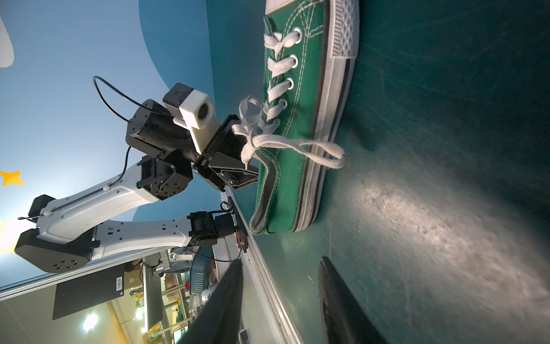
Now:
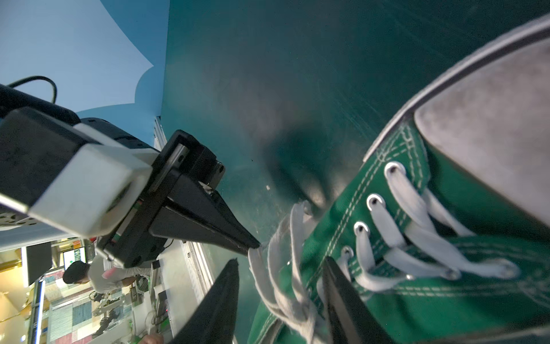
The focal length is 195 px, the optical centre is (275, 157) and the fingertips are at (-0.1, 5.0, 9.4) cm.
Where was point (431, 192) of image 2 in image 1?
[274, 32]
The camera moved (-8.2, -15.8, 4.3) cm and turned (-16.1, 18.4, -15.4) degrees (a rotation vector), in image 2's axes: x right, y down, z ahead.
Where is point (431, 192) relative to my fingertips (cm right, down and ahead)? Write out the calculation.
Match in image 1: (274, 32)
Lens distortion: small, but non-square pixels can throw off triangulation
Estimated depth ≈ 7.9 cm
Right of the camera = (x - centre x) · depth / focal length = (431 - 275) · 7.9 / 195 = 6.3 cm
Down from the camera = (y - centre y) · depth / focal length = (192 - 157) · 7.9 / 195 = 1.4 cm
Offset = (right, down, depth) - fingertips = (6.3, 1.4, 7.9) - (-0.1, 5.0, 9.4) = (6.4, -3.6, -1.5) cm
Is that point where the fingertips would close? no
